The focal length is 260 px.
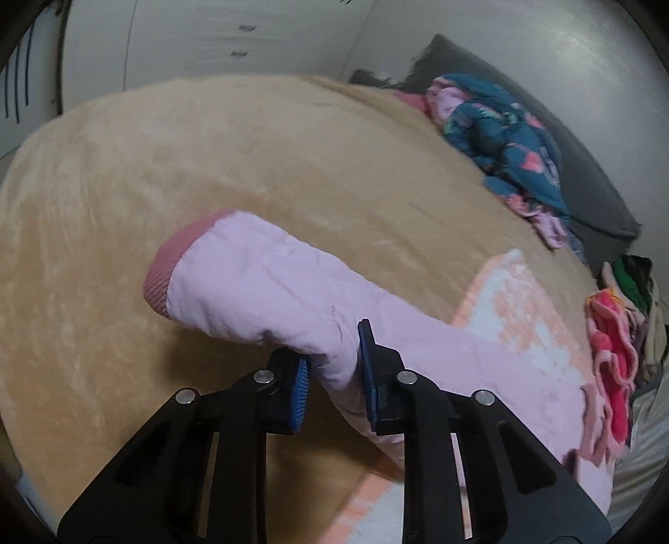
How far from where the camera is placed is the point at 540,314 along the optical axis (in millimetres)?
423

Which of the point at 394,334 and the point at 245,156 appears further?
the point at 245,156

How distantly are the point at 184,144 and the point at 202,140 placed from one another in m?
0.03

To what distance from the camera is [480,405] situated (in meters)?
0.06

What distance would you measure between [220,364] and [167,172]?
0.873 feet

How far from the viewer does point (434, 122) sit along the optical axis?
1.18 metres

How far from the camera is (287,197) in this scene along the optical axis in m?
0.33

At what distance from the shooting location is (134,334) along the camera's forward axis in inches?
6.35

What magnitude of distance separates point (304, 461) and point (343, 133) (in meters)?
0.62

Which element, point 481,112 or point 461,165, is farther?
point 481,112

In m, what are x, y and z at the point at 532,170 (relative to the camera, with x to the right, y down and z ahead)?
(0.789, -0.379, 0.746)

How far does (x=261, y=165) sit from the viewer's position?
0.36 metres

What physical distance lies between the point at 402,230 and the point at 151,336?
1.167ft

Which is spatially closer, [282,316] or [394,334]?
[282,316]

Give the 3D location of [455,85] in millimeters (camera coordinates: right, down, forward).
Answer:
(684, -1016, 1067)

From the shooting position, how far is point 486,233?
0.54 m

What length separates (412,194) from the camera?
0.49 m

